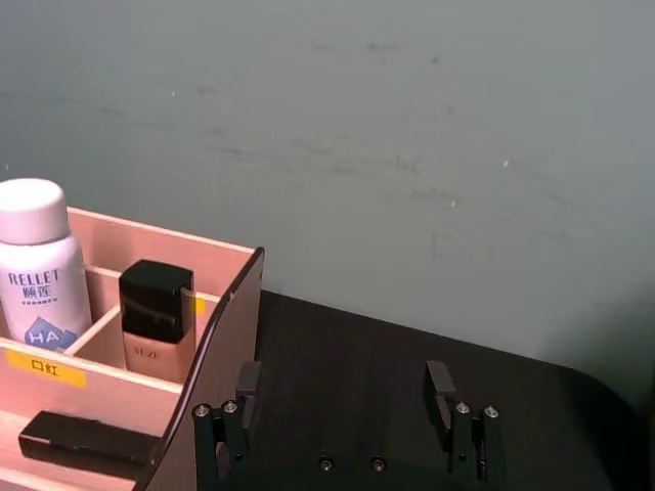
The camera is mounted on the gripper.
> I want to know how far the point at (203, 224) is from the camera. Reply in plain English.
Relative to the camera, the point at (203, 224) sits at a depth of 0.49 m.
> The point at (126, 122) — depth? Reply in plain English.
Measured from the camera, the point at (126, 122) is 0.45 m away.
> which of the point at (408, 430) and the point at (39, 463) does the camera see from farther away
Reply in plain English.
Seen from the camera, of the point at (408, 430) and the point at (39, 463) the further one is the point at (408, 430).
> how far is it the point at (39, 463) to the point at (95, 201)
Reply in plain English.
The point at (39, 463) and the point at (95, 201) are 0.35 m apart.
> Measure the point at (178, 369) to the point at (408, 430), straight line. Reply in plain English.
The point at (178, 369) and the point at (408, 430) are 0.20 m apart.
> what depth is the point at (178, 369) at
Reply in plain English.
The camera sees the point at (178, 369) at a depth of 0.26 m.
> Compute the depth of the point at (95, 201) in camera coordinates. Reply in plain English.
The distance from the camera to the point at (95, 201) is 0.51 m.
